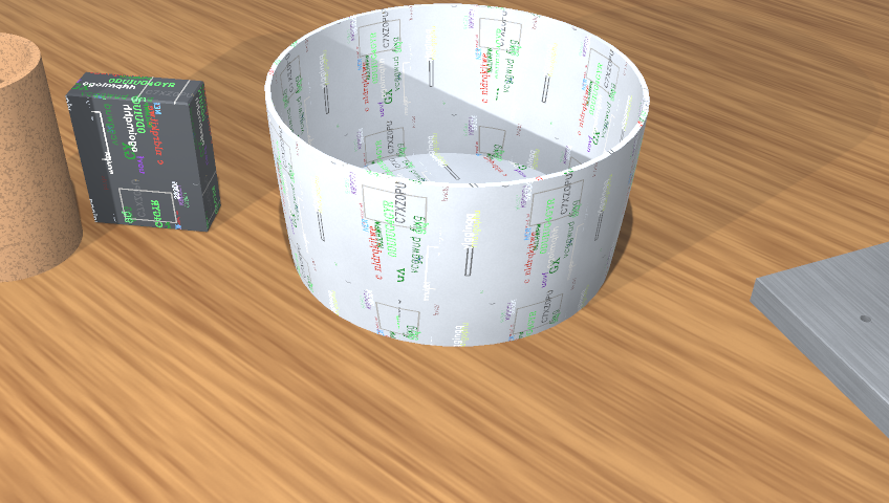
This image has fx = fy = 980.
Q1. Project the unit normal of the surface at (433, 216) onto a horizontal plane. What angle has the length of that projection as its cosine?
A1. 3°.

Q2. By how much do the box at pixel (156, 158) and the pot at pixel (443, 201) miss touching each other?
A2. 3 cm.

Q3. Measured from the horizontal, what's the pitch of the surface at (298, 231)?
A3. 85°.

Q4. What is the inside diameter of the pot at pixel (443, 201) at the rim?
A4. 16 cm.

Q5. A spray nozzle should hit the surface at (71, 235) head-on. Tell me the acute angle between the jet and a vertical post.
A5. 90°.

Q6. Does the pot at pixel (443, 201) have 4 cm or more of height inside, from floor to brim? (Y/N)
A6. Y.

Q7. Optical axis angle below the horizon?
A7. 37°.

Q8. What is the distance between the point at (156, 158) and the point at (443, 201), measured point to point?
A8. 16 cm.

